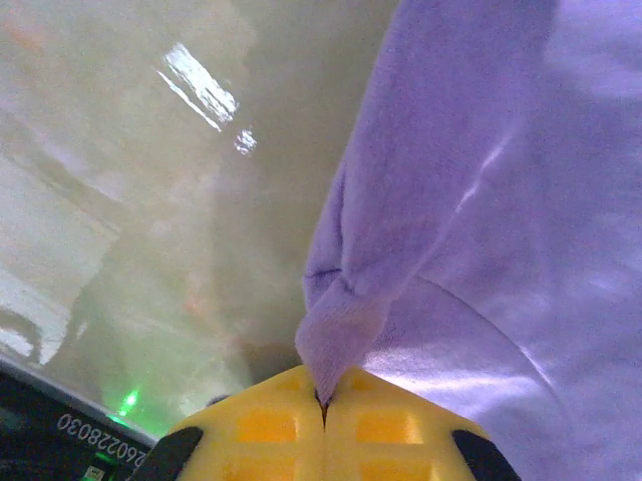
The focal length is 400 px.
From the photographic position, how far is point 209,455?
0.06 meters

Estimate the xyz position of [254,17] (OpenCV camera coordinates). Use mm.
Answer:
(-12, -41, 71)

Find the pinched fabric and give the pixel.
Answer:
[336,346]

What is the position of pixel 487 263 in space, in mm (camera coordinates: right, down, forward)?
(41, 6, 98)

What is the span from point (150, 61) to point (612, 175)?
9.8 centimetres

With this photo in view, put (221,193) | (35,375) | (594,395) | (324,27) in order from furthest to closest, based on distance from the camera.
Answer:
(35,375), (594,395), (221,193), (324,27)

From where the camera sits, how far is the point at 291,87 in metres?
0.08

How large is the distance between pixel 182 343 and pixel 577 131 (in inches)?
4.77

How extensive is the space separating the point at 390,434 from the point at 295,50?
74mm

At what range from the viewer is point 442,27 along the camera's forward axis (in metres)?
0.07

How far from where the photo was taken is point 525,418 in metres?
0.13

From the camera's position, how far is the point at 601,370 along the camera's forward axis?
115mm

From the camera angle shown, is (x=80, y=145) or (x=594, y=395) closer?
(x=80, y=145)

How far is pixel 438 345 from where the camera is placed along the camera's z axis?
0.11 metres

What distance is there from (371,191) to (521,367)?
76mm

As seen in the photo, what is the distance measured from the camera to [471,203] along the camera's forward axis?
0.09 metres

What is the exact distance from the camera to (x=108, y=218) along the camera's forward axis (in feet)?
0.33

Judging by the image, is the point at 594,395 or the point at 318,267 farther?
the point at 594,395
